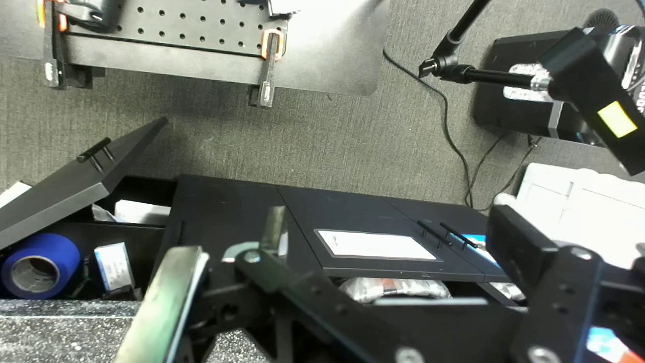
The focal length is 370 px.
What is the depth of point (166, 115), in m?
1.18
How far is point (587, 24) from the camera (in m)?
1.46
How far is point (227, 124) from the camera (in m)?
1.21
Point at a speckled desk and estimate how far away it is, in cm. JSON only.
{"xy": [55, 335], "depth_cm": 42.6}
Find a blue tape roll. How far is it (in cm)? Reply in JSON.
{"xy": [56, 252], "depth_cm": 74.0}
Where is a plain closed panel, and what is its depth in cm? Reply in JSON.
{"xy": [227, 206], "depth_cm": 94.5}
